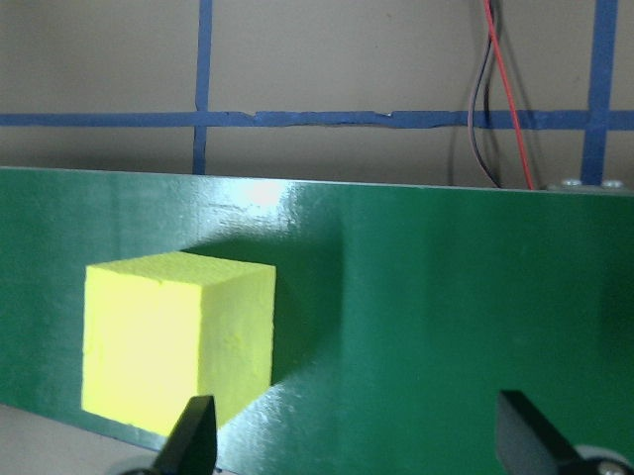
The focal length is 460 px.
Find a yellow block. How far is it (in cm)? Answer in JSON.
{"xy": [179, 322], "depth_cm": 17.5}
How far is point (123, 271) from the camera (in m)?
0.19
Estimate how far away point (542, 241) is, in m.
0.18
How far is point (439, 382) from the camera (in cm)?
19.9
